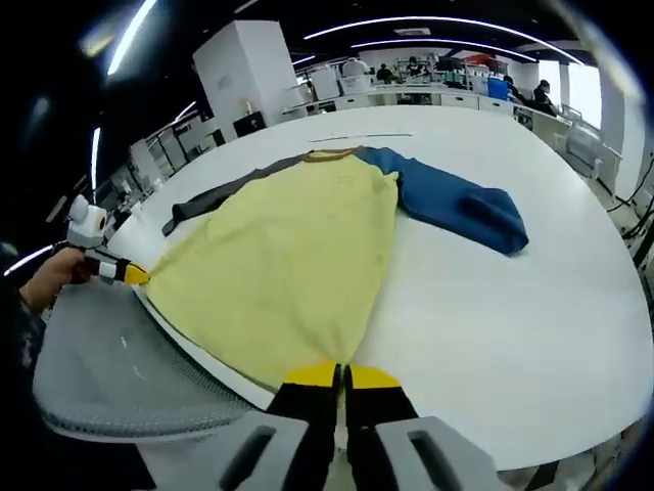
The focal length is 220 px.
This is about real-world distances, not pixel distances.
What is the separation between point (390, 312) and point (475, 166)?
0.31 metres

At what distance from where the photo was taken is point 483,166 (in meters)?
0.28

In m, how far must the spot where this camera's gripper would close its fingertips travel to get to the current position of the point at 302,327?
0.05

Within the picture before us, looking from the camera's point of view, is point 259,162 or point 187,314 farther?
point 259,162

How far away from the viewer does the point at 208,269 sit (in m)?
0.25

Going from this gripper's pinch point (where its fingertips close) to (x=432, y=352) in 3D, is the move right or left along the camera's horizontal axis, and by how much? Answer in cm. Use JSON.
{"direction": "right", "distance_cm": 5.4}

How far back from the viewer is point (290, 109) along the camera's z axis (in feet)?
7.15

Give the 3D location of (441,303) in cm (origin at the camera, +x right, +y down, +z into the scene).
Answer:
(8.2, 3.1, 15.3)

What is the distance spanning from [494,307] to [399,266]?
9.1cm

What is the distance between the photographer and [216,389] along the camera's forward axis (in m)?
0.14

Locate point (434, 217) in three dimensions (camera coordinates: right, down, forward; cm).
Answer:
(10.7, -5.0, 21.7)

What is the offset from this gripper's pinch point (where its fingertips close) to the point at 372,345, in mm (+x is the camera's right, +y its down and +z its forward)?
(14, 3, 17)

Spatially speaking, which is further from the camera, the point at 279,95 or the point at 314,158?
the point at 279,95

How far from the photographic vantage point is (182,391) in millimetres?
145

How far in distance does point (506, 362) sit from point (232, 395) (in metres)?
0.21

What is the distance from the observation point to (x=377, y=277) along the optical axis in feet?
0.58

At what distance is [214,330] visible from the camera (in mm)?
181

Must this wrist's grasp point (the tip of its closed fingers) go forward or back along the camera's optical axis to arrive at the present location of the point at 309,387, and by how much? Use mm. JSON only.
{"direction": "back", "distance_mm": 48}

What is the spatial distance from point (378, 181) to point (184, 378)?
13.14 inches

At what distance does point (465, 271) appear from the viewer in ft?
0.54

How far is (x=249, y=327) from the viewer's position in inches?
6.87

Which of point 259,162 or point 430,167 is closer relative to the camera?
point 430,167

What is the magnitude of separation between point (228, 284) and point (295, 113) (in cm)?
320.0

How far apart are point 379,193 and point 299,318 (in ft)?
0.57

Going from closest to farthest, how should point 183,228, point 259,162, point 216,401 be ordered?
point 216,401
point 183,228
point 259,162

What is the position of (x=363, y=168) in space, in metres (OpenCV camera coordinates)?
(0.042, -0.155, 0.326)

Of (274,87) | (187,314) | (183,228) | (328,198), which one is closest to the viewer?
(187,314)
